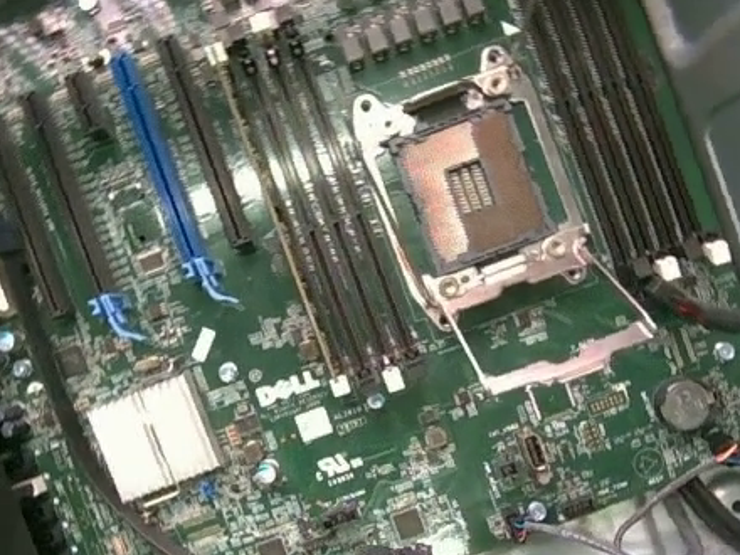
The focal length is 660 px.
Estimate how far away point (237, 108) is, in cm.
27.2
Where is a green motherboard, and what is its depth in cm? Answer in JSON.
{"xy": [332, 338], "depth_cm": 27.1}
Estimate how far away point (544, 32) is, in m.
0.267
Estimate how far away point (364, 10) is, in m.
0.271
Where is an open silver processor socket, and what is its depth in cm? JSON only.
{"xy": [475, 189], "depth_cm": 27.2}
